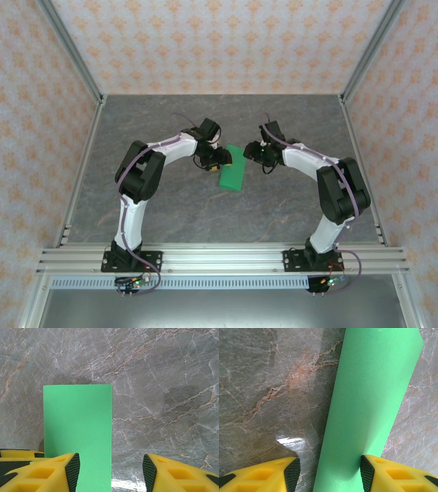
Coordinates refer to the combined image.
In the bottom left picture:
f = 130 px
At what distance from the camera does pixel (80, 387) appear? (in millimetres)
Approximately 151 mm.
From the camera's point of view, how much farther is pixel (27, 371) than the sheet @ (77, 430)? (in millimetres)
About 51 mm.
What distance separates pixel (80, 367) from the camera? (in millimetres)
I'd say 161 mm.
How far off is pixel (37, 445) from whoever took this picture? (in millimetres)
Somewhere near 207 mm.
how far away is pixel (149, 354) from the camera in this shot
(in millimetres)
It's about 125 mm away.
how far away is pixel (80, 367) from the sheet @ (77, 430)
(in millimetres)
Close to 76 mm.
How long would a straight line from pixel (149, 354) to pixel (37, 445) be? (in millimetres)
It's about 203 mm.
